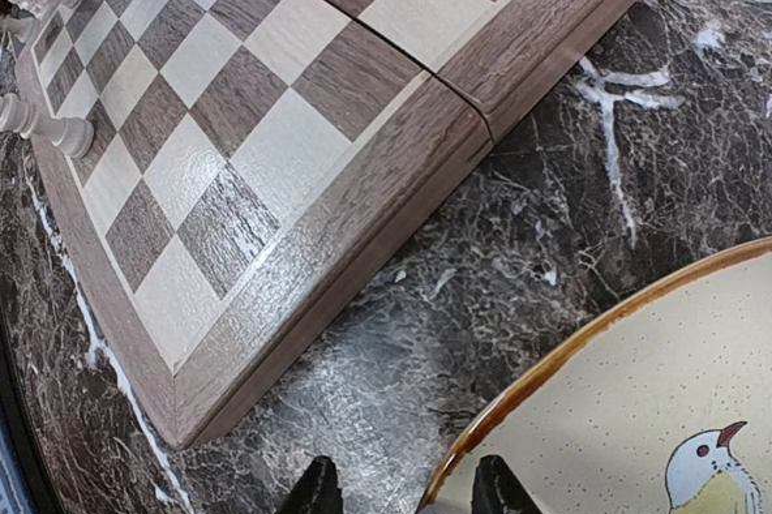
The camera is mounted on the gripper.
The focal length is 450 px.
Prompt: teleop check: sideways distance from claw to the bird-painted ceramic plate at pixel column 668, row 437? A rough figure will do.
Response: right: 0.07 m

